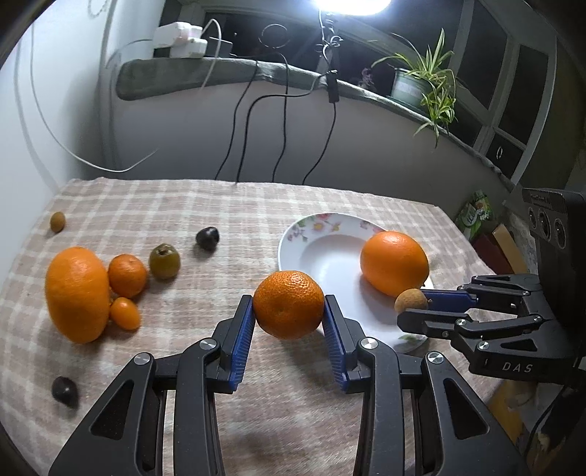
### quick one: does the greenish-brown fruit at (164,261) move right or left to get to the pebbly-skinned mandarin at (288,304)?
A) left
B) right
B

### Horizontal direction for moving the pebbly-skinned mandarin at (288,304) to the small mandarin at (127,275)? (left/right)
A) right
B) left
B

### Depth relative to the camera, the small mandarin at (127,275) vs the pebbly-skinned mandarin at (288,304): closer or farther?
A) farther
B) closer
A

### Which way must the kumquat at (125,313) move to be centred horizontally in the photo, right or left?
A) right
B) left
A

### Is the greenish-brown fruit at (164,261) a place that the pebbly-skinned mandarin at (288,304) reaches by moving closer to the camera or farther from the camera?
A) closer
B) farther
B

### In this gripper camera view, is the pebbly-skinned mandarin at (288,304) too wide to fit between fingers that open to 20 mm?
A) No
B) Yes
B

